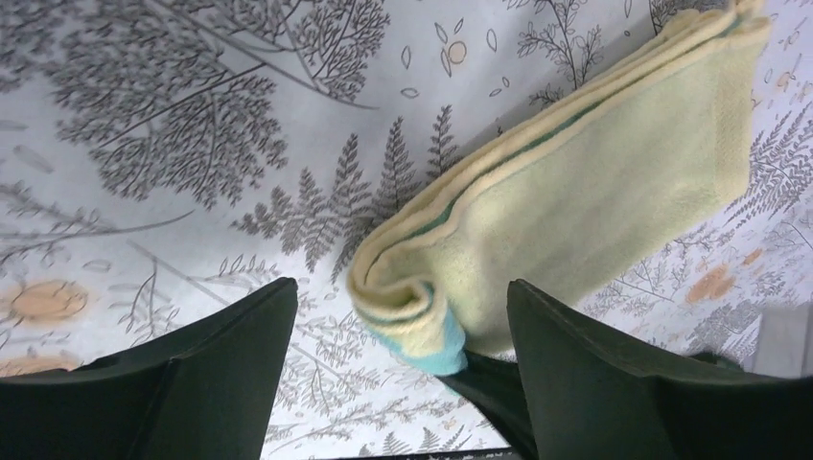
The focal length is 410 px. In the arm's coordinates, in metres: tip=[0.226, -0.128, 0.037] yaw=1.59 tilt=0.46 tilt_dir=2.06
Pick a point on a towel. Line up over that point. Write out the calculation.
Towel: pixel (619, 168)
Going straight down, the gripper lands at: (383, 258)
Gap right in the image: about 0.120 m
Gap up in the image: about 0.012 m
Image right, in the arm's axes = (cos(yaw), sin(yaw)) = (cos(1.59), sin(1.59)) = (-0.019, 1.000)
Image up, in the arm's axes = (-sin(yaw), cos(yaw)) = (-1.000, -0.019)
Move = gap right * image right + gap up * image up = 0.120 * (-0.019, 1.000) + 0.012 * (-1.000, -0.019) = (-0.014, 0.120) m
Target = tip + move = (0.226, -0.128) + (-0.014, 0.120) = (0.212, -0.008) m
Distance to move = sqrt((-0.014)^2 + 0.120^2) = 0.121 m
Lined up before moving (within 0.02 m)? 0.121 >= 0.02, so no
